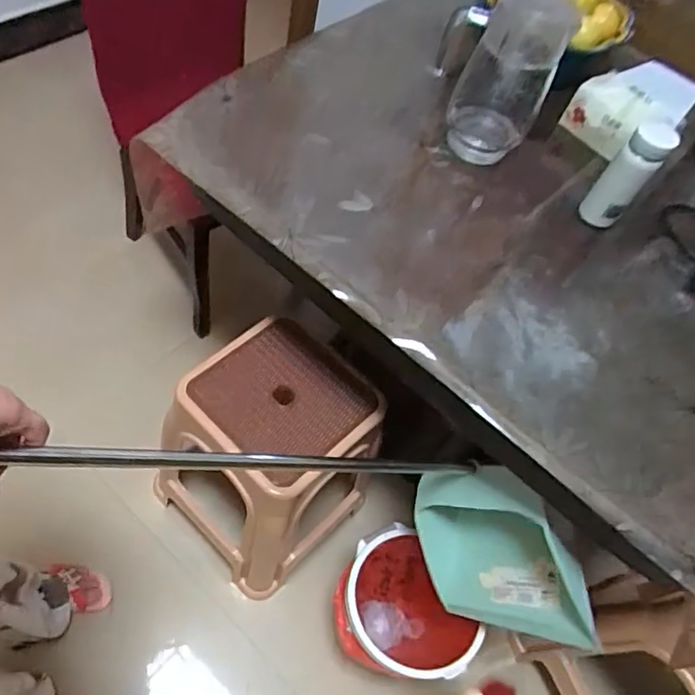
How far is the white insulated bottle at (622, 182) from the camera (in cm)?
78.0
